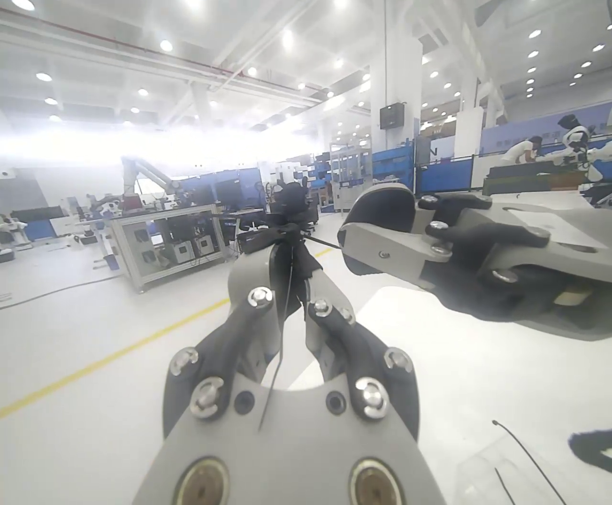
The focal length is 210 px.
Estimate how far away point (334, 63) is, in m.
8.998
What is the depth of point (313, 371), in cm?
45.4
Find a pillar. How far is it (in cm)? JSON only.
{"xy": [398, 56], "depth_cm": 614.0}
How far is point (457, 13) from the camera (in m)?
7.187
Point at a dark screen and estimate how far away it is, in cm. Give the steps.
Position in the image: (393, 117)
Edges: (392, 104), (392, 128)
Span in pixels = 128 - 104 = 24 px
True span ≈ 67.0 cm
Distance from the camera = focal length · true span / span in pixels = 210 · 67.0 / 24 = 586.2 cm
